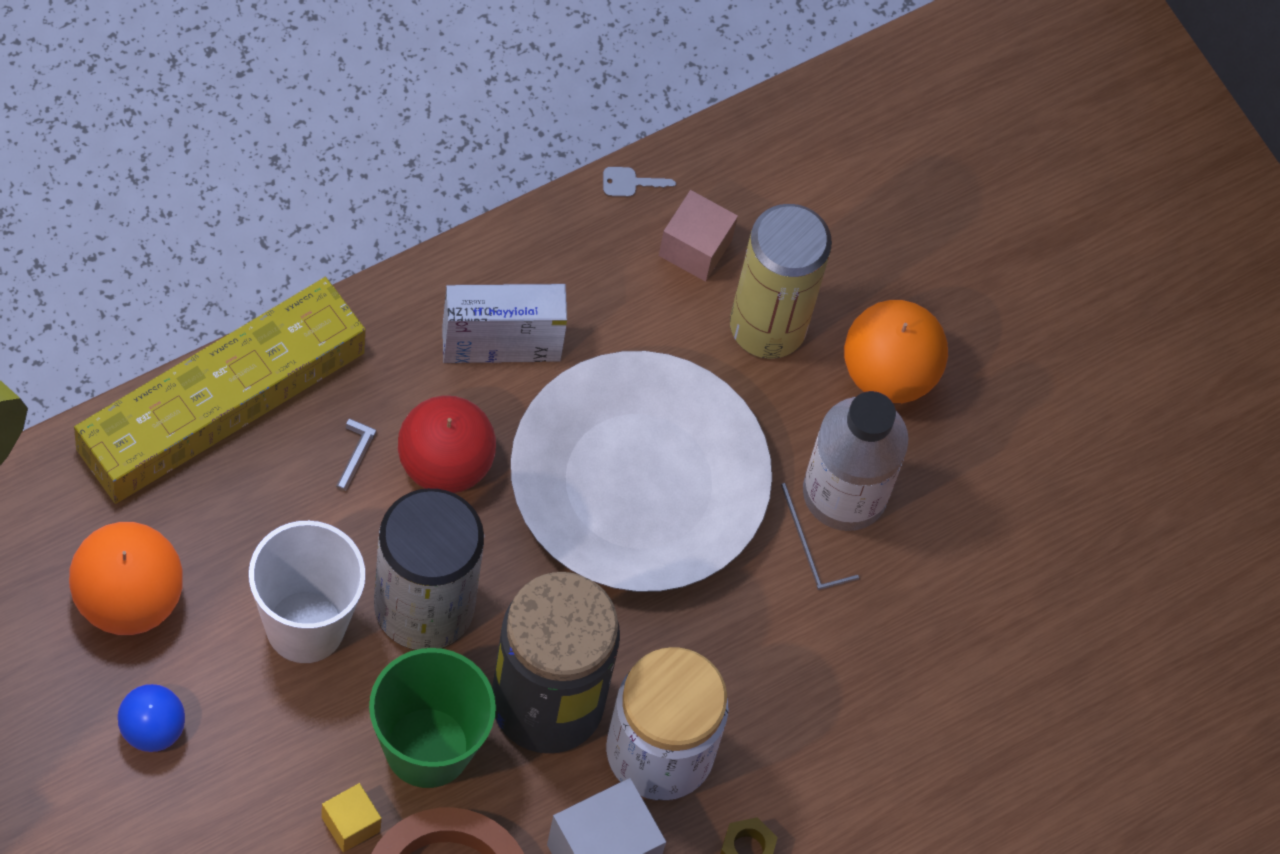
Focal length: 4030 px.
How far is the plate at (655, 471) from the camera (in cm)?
267.6
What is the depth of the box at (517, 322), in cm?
265.4
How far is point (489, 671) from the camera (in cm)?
261.8
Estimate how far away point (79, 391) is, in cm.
339.3
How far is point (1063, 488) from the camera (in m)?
2.71
